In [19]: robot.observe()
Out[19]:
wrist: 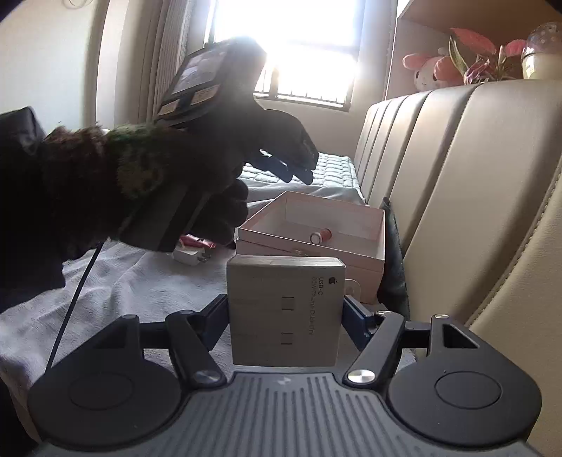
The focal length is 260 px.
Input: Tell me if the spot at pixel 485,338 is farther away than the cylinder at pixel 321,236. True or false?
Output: false
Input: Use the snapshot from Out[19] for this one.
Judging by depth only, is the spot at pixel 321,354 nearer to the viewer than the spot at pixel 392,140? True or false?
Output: true
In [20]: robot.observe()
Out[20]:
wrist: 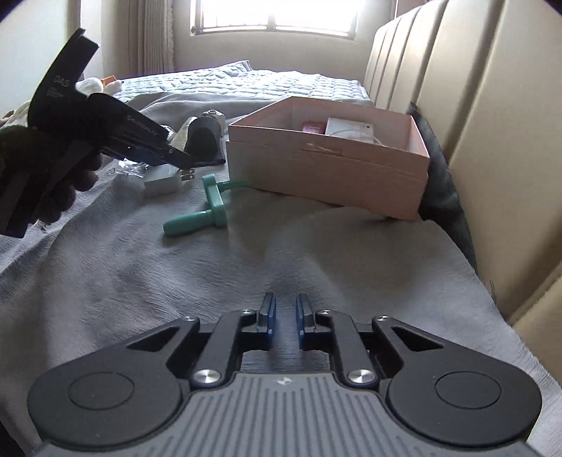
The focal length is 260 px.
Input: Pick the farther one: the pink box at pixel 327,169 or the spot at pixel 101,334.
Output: the pink box at pixel 327,169
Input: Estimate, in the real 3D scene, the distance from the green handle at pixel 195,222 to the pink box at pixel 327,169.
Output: approx. 12.7 centimetres
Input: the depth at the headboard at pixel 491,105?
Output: approx. 15.2 centimetres
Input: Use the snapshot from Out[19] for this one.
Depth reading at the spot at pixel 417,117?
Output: approx. 41.3 centimetres
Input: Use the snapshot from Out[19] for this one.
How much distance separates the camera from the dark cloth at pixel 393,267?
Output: approx. 34.3 centimetres
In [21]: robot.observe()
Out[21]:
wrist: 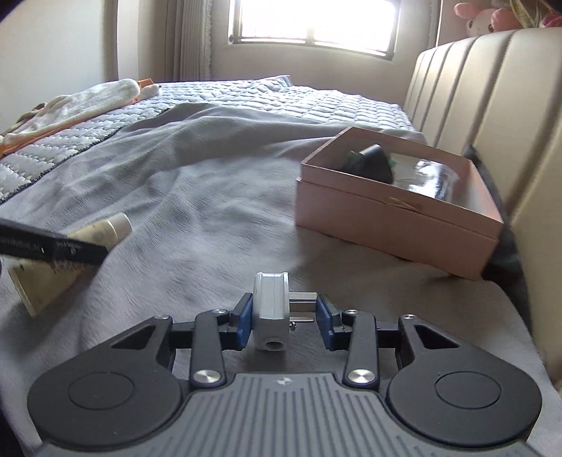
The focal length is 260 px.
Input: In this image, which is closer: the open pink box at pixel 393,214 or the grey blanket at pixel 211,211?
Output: the open pink box
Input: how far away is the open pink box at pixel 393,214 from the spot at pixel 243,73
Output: approx. 230.9 centimetres
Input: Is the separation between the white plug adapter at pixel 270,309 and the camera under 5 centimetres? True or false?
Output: false
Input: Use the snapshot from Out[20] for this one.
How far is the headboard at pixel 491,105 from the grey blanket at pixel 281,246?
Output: approx. 22.6 centimetres
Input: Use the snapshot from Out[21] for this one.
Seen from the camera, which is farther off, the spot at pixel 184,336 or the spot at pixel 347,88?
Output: the spot at pixel 347,88
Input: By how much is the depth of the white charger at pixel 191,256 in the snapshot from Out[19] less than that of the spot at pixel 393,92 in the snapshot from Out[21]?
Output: 135.3 centimetres
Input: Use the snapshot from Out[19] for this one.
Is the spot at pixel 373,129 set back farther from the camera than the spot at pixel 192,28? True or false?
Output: false
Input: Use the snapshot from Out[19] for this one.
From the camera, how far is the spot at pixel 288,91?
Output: approx. 207.6 centimetres
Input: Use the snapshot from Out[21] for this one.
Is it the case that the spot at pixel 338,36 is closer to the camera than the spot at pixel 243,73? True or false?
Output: true
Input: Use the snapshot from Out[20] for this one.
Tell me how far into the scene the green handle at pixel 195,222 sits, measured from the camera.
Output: approx. 21.5 centimetres
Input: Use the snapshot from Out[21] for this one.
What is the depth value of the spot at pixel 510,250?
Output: approx. 18.8 centimetres
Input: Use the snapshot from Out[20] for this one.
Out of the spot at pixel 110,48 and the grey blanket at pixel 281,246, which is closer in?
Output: the grey blanket at pixel 281,246
